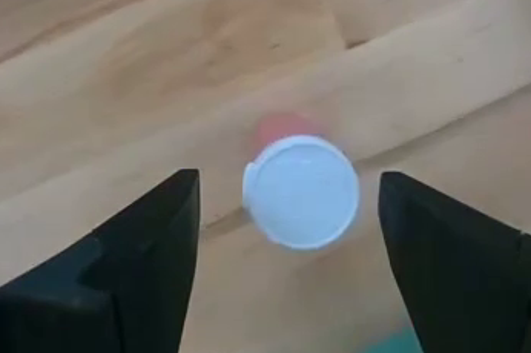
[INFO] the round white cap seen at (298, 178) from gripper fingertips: 0.4 cm
